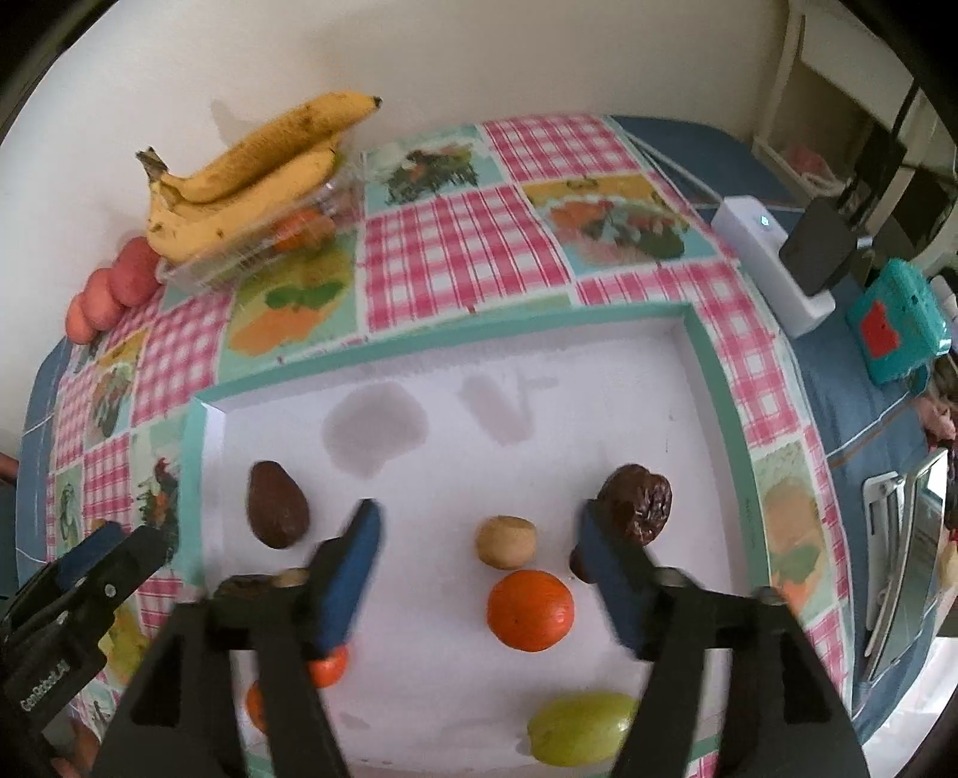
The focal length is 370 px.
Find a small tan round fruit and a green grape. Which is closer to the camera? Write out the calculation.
Small tan round fruit: at (503, 538), depth ≈ 14.2 cm
Green grape: at (600, 714), depth ≈ 10.6 cm
Depths: 10.6 < 14.2
Answer: green grape
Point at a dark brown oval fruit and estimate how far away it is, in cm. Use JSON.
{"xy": [277, 508], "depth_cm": 14.9}
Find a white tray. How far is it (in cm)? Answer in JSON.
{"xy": [530, 417], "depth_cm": 17.9}
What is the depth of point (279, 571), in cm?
16.4
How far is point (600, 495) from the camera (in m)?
0.145
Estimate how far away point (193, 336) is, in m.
0.231
